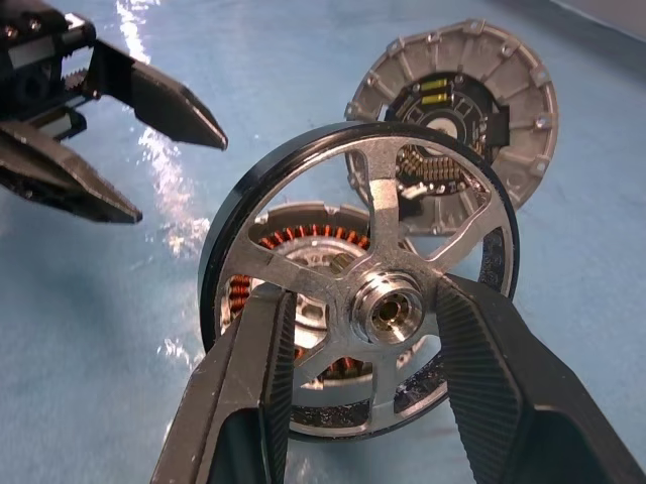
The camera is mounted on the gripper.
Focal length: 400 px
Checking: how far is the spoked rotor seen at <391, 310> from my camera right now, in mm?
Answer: approx. 97 millimeters
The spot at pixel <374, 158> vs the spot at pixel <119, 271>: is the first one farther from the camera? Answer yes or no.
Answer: no
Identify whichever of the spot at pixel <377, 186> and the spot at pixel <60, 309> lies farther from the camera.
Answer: the spot at pixel <60, 309>
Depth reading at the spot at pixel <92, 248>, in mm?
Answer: approx. 216 millimeters
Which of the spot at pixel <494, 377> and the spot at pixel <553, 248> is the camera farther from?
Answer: the spot at pixel <553, 248>
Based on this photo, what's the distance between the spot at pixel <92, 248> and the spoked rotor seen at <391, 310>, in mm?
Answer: approx. 184 millimeters
